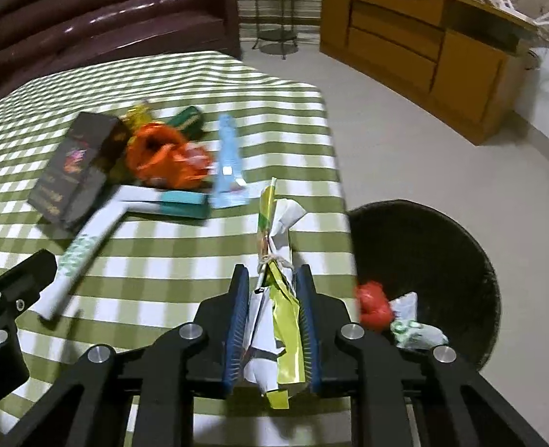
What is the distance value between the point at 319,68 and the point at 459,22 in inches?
36.76

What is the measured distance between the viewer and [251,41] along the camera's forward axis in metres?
1.980

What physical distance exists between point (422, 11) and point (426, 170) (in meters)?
0.800

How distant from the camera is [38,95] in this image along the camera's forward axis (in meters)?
0.401

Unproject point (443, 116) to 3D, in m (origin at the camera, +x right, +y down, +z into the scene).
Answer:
(0.869, -0.536, 1.308)

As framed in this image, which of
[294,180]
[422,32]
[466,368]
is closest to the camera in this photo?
[466,368]

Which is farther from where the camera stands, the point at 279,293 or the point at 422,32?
the point at 422,32

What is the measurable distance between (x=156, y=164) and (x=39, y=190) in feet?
0.325

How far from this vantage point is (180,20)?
5.146 feet

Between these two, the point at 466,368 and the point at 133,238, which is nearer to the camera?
the point at 466,368

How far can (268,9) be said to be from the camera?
5.885 ft

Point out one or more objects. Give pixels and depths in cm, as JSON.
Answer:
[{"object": "blue wrapper", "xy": [227, 164], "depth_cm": 20.1}, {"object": "black bin", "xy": [444, 237], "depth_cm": 32.0}]

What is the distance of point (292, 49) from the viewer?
1.927m

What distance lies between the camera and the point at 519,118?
127.8cm

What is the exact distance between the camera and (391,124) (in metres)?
1.300

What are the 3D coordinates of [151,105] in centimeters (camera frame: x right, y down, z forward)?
(-12.7, -12.0, 27.7)

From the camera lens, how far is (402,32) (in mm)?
1254

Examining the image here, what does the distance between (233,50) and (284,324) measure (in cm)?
203.0
